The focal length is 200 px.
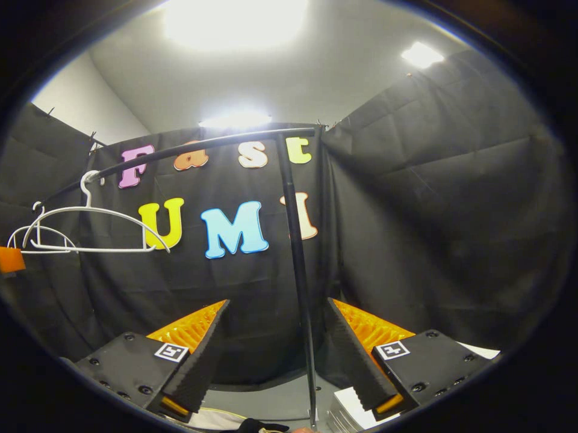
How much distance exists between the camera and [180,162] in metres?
1.007

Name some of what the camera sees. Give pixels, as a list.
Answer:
- bare hangers (90, 231)

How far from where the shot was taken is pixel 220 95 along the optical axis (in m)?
2.152

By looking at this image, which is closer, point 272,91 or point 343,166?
point 343,166

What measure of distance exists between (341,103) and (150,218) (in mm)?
3108

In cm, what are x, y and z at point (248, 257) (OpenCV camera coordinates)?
(-20.2, 23.5, 94.4)

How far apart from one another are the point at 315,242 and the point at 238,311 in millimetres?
586

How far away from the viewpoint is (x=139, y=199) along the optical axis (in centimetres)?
87.8

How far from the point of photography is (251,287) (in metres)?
0.899

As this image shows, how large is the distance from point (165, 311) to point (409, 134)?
1.572 metres

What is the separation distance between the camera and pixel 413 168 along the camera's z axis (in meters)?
0.680

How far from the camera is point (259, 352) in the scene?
79.4 cm

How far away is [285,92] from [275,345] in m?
3.178

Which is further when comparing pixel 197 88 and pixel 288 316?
pixel 197 88

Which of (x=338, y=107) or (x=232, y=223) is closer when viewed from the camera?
(x=232, y=223)

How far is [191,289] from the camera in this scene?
0.831m

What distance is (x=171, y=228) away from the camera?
35.21 inches

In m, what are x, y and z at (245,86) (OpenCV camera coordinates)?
(-0.563, -2.056, 2.057)
